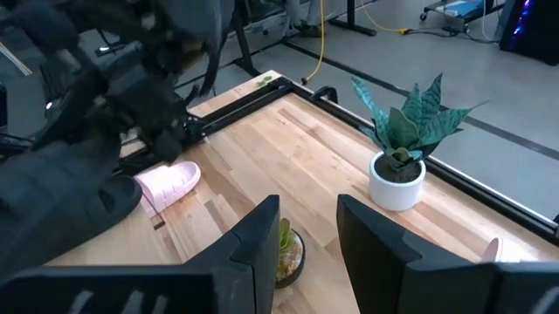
the small succulent at [410, 131] left/right from fingers: Right 0.181 m
the small succulent at [410, 131] approach depth from the jaw tips: 0.322 m
